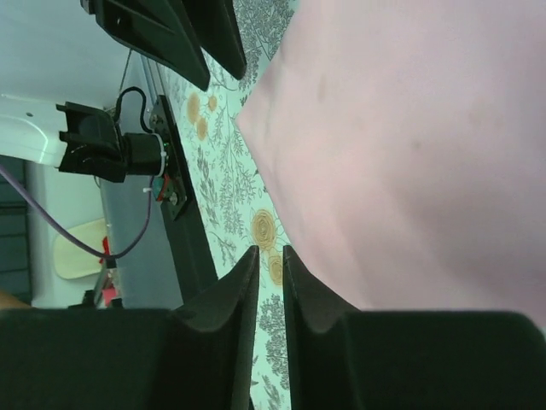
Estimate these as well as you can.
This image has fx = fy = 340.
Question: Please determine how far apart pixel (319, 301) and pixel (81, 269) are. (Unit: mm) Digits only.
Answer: 2410

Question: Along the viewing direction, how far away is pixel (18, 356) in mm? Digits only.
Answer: 31

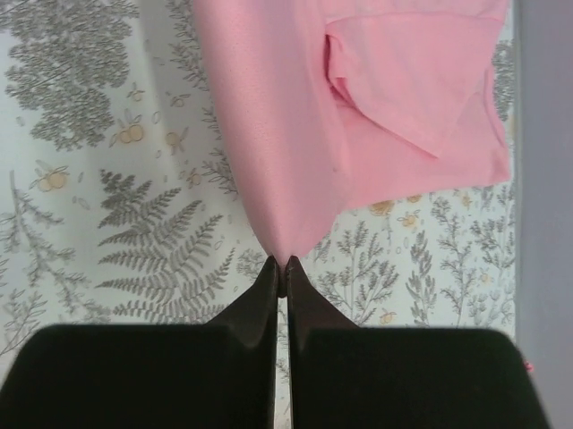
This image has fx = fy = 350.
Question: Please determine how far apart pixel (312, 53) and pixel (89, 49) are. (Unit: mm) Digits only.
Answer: 152

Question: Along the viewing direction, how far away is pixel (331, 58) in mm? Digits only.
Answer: 268

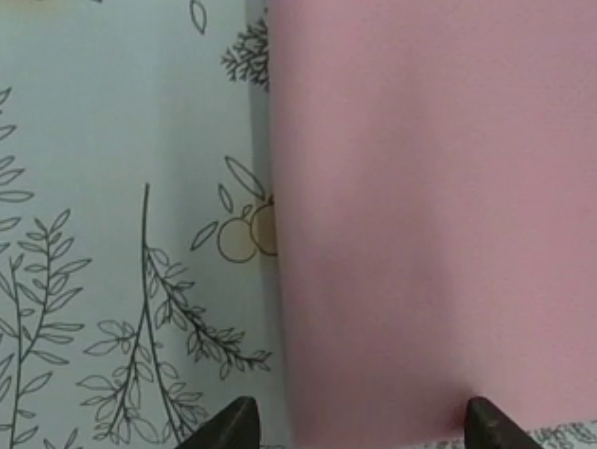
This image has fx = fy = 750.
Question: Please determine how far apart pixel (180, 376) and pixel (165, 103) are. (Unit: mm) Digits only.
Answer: 53

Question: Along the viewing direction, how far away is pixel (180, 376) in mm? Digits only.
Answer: 152

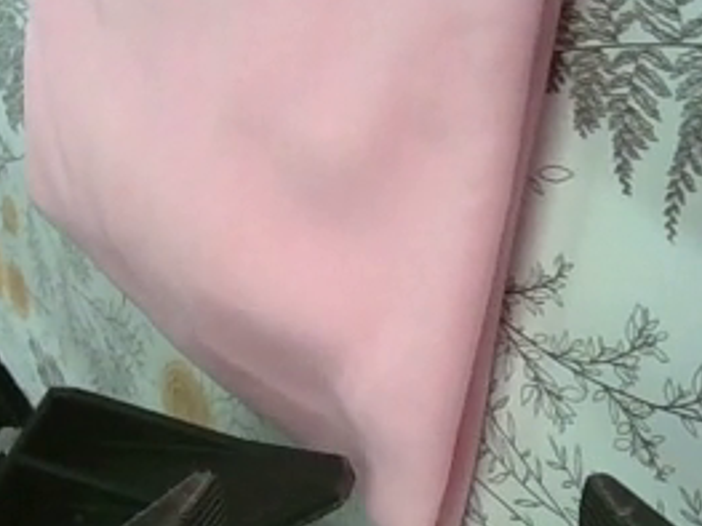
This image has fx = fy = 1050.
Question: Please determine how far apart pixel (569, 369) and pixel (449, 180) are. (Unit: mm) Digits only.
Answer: 47

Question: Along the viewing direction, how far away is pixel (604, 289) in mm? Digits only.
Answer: 208

